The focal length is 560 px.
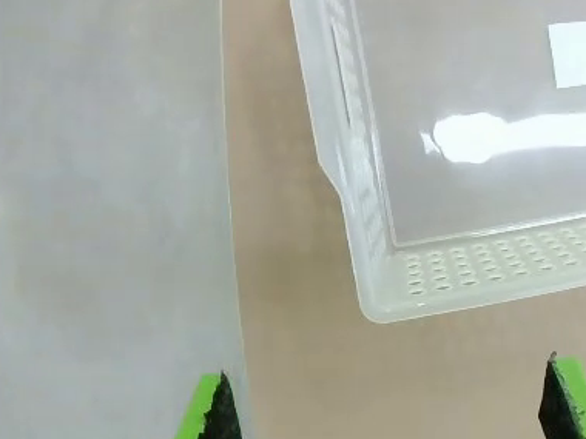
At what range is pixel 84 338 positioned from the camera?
1.308 m

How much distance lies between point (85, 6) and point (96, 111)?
0.810 feet

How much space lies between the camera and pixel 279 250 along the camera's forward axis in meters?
0.311

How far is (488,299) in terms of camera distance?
0.222 metres

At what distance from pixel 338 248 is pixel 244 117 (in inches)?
3.47

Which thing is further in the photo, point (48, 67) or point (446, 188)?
point (48, 67)

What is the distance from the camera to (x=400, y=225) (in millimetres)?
298

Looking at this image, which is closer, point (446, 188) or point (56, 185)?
point (446, 188)

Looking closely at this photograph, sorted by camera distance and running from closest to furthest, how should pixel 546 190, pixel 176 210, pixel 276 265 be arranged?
pixel 546 190 < pixel 276 265 < pixel 176 210

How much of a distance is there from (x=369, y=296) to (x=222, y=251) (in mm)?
993

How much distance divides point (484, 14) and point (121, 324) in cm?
118.8

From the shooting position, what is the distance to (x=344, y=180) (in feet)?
0.743

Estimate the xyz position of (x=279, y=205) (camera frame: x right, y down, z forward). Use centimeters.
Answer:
(-0.7, -0.8, 30.7)

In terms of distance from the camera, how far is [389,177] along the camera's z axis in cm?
29.4

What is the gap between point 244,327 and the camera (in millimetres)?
322

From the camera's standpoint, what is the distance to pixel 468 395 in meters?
0.307

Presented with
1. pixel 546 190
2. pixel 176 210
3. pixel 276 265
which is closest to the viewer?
pixel 546 190

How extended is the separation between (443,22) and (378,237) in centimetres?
11.9

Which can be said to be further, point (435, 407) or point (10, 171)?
point (10, 171)

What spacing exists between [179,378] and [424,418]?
105.7cm

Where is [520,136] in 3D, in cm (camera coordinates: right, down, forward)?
(12.1, -4.5, 27.9)

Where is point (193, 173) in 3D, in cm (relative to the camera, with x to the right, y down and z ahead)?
(-21.4, -9.8, 118.7)

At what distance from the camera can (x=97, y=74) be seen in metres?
1.190
